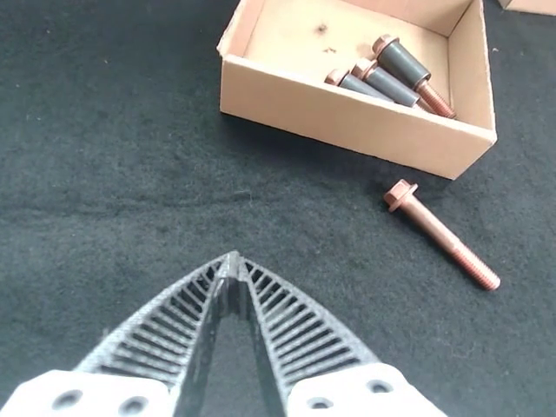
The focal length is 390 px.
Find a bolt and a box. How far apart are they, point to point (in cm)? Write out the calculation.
Bolt: pixel (445, 239), depth ≈ 20.2 cm
Box: pixel (347, 117), depth ≈ 19.6 cm
Gap in the image plane ≈ 7.9 cm
Depth gap = 20.2 - 19.6 = 0.6 cm
Straight-line distance = sqrt(gap in the image plane^2 + depth gap^2) = sqrt(7.9^2 + 0.6^2) = 7.9 cm
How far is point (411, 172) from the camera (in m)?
0.230
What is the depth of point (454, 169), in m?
0.219
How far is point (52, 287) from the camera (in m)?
0.162
